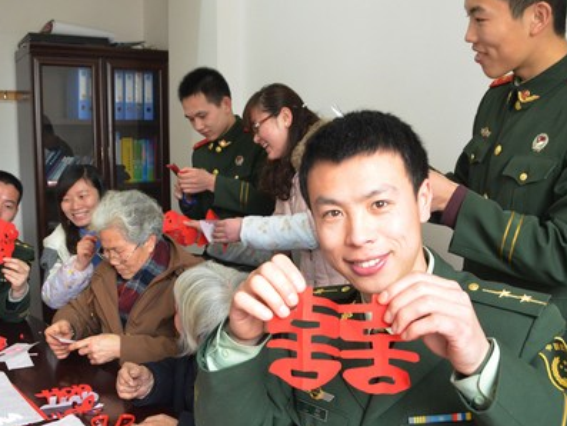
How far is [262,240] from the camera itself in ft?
7.73

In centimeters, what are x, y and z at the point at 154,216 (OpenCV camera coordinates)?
(-48, 1, 236)

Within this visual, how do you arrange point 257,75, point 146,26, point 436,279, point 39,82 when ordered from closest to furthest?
point 436,279
point 257,75
point 39,82
point 146,26

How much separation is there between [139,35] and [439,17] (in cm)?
355

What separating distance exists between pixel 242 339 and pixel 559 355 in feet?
1.90

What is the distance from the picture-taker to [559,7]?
1.61 metres

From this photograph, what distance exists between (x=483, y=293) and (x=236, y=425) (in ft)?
1.73

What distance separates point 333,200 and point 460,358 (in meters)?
0.34

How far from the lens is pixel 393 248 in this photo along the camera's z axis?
1.08 m

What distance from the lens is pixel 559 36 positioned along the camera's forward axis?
1.65 m

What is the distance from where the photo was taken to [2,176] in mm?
3006

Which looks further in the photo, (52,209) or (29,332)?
(52,209)

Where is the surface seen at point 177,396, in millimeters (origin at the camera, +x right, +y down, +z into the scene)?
(-291, 506, 1732)

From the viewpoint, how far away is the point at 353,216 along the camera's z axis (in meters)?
1.08

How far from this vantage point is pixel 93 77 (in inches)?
191

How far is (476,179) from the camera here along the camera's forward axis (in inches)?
73.3

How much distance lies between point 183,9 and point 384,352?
3.78 metres

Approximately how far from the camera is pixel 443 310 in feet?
2.93

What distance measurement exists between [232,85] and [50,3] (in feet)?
7.05

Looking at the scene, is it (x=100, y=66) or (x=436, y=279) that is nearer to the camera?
(x=436, y=279)

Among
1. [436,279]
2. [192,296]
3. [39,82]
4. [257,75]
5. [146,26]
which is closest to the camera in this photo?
[436,279]

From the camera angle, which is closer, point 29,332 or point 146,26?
point 29,332

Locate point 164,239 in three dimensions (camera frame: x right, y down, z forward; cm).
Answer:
(-45, 10, 242)
